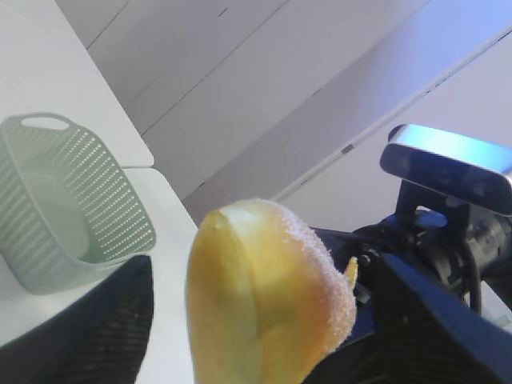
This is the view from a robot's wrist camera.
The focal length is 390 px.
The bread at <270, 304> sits 1.4 cm from the gripper's fingertips.
